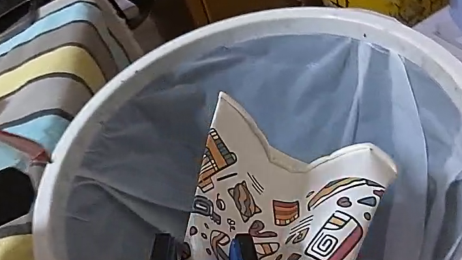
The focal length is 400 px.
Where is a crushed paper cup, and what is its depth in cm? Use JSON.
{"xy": [272, 211], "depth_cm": 13.9}
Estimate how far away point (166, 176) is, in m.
0.295
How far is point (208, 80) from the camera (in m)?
0.288
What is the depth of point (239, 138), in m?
0.145
